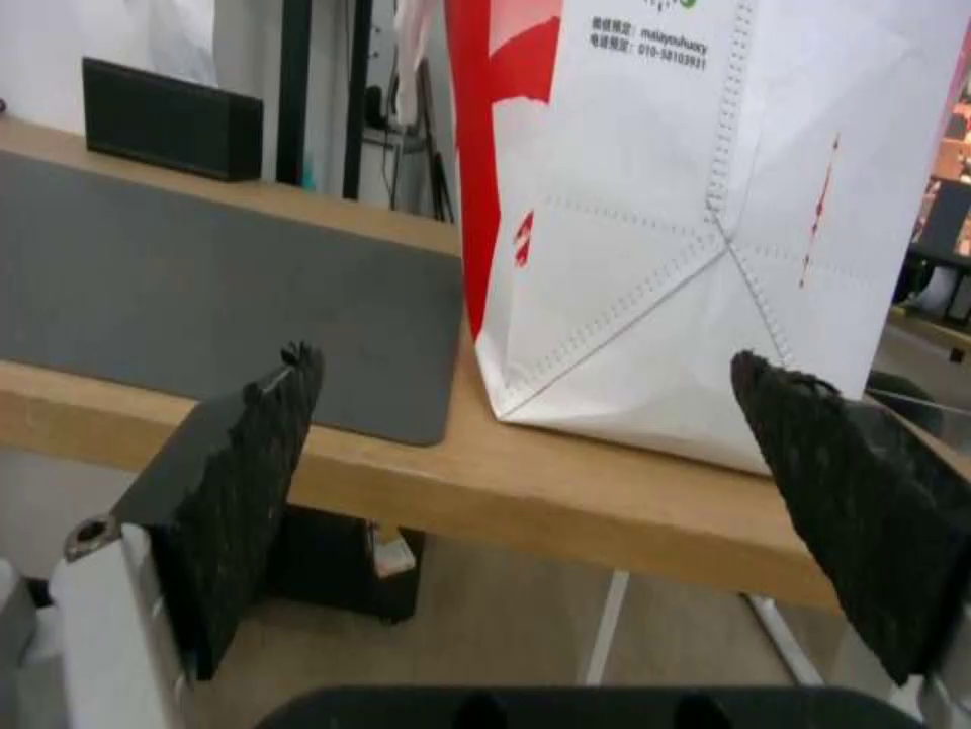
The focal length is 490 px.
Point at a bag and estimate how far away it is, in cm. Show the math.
Location: (689, 222)
Edge pixels: (463, 237), (910, 237)
Apparent size = 910 - 463 = 447 px
Physical size ~ 24.0 cm
Distance from the camera = focal length * physical size / apparent size = 490 * 24.0 / 447 = 26.3 cm
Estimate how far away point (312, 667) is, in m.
1.065
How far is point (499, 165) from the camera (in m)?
0.277
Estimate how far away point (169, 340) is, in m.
0.294
